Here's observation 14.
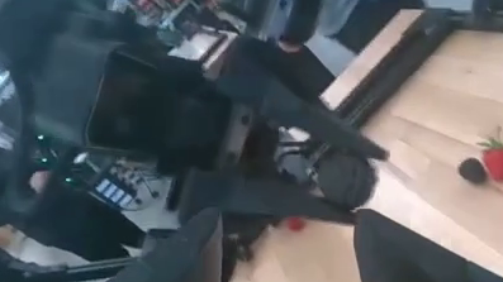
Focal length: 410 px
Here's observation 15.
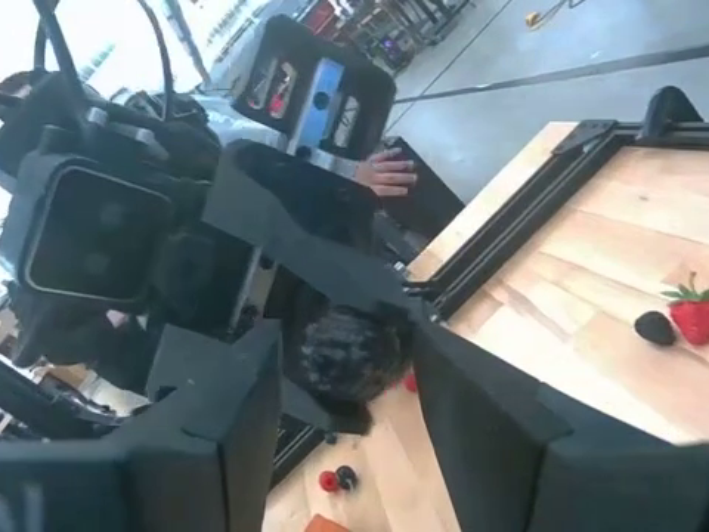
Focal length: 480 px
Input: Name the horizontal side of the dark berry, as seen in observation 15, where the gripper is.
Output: left
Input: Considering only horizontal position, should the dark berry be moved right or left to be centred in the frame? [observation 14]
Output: left
